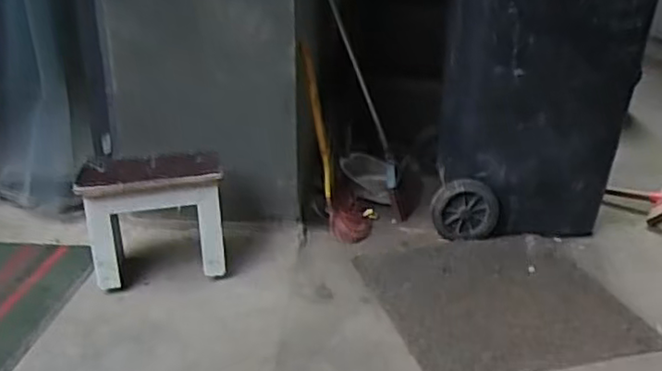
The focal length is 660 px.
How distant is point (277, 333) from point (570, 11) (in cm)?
99.9

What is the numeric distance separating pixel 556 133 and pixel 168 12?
97.8cm

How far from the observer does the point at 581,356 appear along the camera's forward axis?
132.7 cm

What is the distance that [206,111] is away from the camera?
1.613 metres

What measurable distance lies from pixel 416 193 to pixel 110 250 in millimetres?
919

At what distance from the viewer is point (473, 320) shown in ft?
4.667

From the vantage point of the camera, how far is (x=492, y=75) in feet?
5.202

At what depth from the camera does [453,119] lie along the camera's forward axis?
1.722 m

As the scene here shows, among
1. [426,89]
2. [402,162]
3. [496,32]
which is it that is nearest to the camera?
[496,32]

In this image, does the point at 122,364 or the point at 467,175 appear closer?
the point at 122,364

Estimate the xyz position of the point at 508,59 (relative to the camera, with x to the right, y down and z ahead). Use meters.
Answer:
(0.422, -0.299, 1.567)

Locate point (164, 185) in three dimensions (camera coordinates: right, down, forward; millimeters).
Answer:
(-354, -1, 1400)

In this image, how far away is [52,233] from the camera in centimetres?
160.0

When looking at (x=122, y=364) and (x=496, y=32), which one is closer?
(x=122, y=364)

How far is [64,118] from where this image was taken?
62.90 inches

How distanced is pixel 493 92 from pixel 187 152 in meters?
0.747

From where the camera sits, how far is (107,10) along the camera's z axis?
152.0 cm

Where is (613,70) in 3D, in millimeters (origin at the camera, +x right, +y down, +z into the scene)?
(686, -280, 1605)

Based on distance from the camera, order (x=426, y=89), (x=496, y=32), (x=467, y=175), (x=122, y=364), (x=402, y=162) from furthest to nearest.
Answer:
(x=426, y=89) → (x=402, y=162) → (x=467, y=175) → (x=496, y=32) → (x=122, y=364)

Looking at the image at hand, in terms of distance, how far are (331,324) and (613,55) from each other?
36.59 inches

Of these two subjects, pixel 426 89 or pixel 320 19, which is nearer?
pixel 320 19

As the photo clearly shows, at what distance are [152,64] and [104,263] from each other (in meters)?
0.479

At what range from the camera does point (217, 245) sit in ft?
4.790
